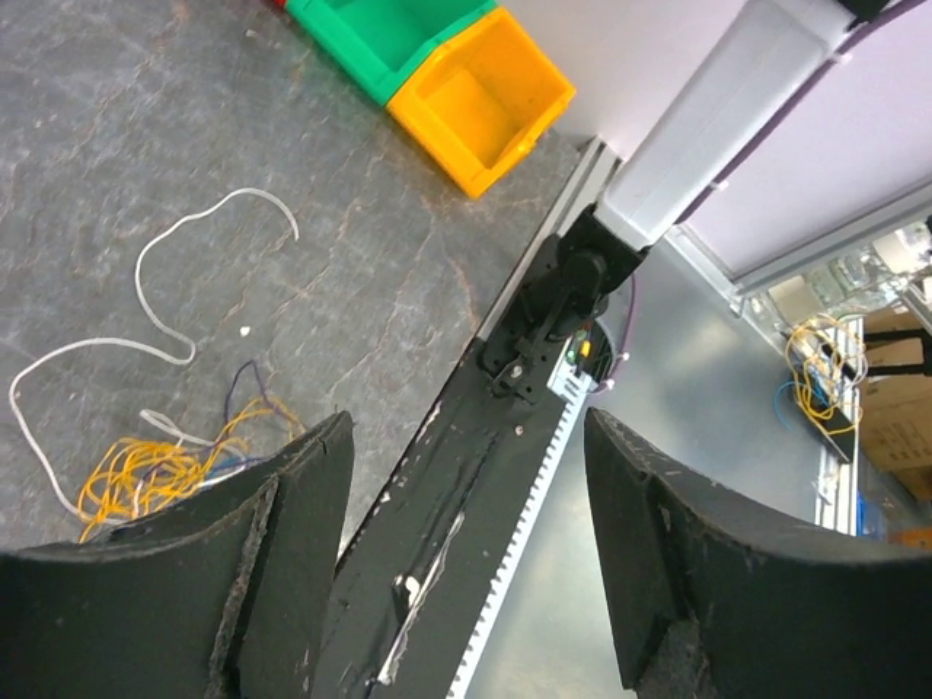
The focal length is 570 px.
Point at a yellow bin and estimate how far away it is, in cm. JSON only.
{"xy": [487, 93], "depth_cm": 65.3}
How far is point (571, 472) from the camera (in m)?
0.530
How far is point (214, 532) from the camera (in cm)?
7.5
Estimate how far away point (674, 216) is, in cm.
42.3
